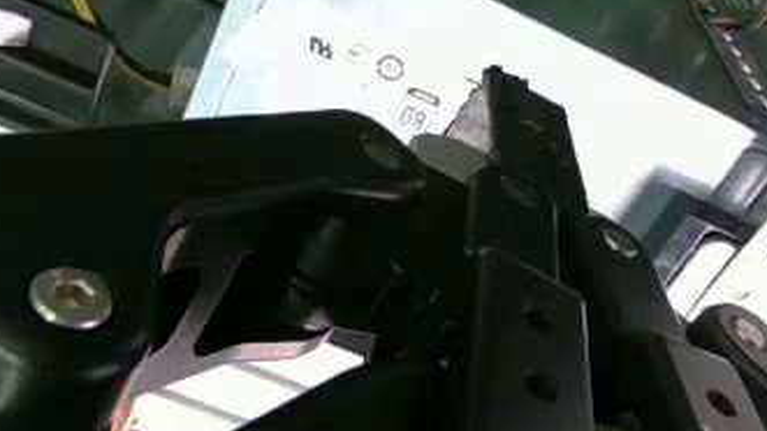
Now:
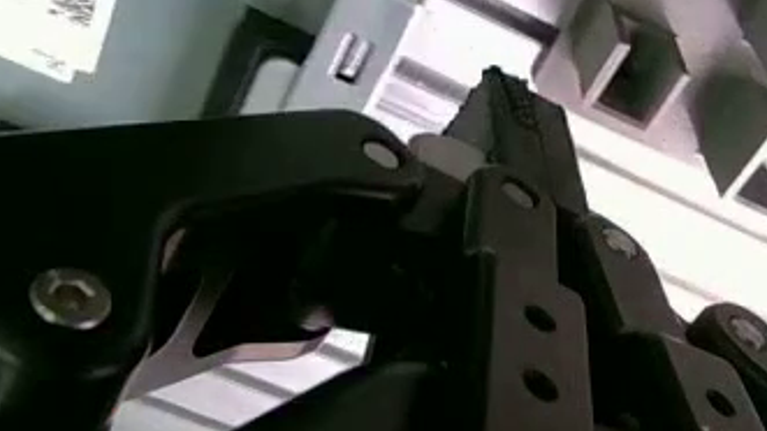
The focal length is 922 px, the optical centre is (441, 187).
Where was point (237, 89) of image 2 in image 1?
[677, 261]
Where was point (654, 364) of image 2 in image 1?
on the gripper
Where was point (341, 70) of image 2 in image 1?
out of view
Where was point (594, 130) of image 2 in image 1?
out of view
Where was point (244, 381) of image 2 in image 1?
out of view
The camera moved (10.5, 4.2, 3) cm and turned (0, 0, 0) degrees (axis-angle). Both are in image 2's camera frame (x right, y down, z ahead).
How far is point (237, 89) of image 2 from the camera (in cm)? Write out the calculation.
Same point in image 1: (677, 261)
Lens distortion: small
Without the rotation = (677, 261) rotated by (0, 0, 0) degrees = (677, 261)
Disparity in x = 677 - 237 = 440 px
Pixels from centre = 677 - 441 = 236 px
Depth = (focal length × move right - pixels from centre × move ahead) / disparity = (922 × 10.5 - 236 × 3) / 440 = (9681 - 708) / 440 = 8973 / 440 = 20.4 cm
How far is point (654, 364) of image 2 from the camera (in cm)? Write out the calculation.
Same point in image 1: it moves with the camera, so can't triangulate
Depth by eye ≈ 10.0 cm
